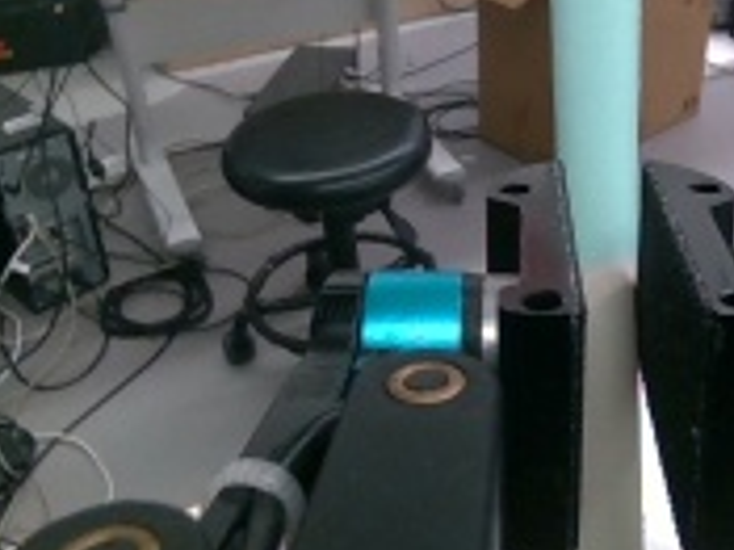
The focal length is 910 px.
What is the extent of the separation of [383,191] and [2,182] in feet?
2.363

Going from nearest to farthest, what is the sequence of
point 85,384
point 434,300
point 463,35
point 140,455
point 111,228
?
1. point 434,300
2. point 140,455
3. point 85,384
4. point 111,228
5. point 463,35

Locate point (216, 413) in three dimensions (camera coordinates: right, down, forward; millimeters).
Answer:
(-241, 225, 1593)

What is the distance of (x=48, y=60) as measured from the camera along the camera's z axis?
2743 mm

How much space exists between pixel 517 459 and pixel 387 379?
0.016 m

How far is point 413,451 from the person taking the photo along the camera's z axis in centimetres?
6.4

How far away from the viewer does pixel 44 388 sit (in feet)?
5.533

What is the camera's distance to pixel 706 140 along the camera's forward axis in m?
2.215

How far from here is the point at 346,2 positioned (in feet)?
6.994

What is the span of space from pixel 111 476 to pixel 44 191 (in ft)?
1.756

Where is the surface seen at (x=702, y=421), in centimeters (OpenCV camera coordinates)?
(2.8, 1.3, 7.5)

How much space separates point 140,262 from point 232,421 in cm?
49.3

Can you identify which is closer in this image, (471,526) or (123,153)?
(471,526)

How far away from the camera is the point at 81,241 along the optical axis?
1.805 m

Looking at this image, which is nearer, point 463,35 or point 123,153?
point 123,153

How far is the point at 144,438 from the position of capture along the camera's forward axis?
5.134 ft

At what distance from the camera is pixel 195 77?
2.695 meters

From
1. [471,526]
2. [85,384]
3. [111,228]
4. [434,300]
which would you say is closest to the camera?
[471,526]

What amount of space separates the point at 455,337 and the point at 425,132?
1.343 meters

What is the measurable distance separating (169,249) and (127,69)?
1.412 ft

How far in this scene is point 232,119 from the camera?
2.461 metres

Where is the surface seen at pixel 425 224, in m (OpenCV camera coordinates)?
(0.131, -0.110, 1.970)
